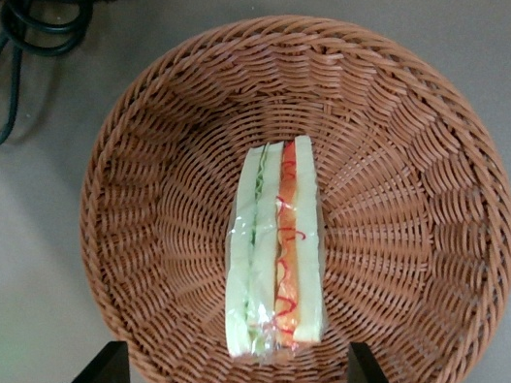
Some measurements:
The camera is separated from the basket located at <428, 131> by 23.0 cm.
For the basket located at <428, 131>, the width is 29.2 cm.
